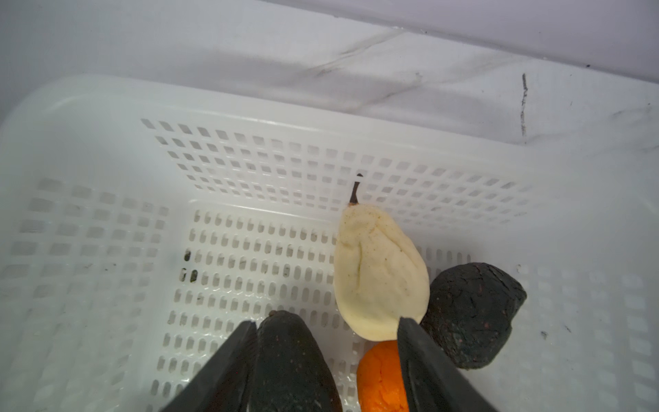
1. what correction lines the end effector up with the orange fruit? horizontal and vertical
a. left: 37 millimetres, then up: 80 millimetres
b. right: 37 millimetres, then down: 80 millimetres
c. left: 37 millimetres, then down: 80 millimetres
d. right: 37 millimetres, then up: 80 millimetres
b.
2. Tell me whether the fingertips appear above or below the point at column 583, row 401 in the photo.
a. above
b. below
a.
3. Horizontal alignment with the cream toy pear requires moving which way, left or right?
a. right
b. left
a.
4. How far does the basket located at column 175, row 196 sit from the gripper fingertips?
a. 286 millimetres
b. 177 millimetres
b.
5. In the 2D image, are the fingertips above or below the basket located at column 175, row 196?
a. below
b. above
a.
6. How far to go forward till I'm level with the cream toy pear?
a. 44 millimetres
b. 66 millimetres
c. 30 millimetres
a.
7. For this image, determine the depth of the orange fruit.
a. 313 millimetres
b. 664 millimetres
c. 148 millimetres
c.
